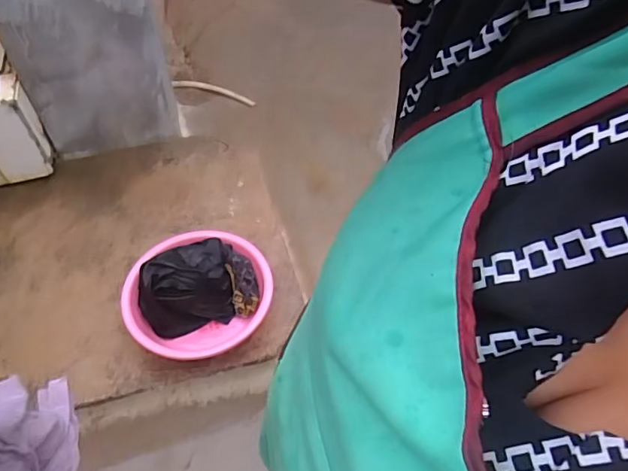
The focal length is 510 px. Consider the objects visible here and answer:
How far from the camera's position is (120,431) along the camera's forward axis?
46.39 inches

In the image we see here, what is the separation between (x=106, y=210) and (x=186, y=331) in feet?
1.640

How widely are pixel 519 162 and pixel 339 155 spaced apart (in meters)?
1.748

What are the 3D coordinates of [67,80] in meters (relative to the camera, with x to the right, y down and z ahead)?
(-0.707, -0.443, 1.412)

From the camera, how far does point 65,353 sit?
116.5 centimetres

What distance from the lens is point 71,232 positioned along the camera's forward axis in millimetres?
1378

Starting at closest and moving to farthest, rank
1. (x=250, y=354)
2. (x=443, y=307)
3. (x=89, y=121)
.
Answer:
(x=443, y=307) < (x=250, y=354) < (x=89, y=121)

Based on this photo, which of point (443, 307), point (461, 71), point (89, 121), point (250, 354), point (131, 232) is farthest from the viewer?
point (89, 121)

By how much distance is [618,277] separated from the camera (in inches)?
5.93

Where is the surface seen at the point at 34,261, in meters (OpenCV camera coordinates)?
(-0.745, 0.069, 1.312)

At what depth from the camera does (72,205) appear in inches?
57.33

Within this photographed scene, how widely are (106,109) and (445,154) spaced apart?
142.8cm

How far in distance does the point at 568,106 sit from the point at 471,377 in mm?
93

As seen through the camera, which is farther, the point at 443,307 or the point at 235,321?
the point at 235,321

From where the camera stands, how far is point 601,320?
0.506 feet

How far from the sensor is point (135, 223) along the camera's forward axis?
1.389 meters

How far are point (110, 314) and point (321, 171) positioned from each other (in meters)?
0.943

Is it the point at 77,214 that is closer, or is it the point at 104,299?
the point at 104,299

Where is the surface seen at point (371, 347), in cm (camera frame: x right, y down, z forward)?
(2.1, 4.2, 18.9)

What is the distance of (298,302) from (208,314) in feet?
0.708

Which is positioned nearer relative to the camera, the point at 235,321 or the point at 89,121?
the point at 235,321

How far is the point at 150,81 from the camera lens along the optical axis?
144.1 centimetres

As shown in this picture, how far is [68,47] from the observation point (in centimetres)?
124.7
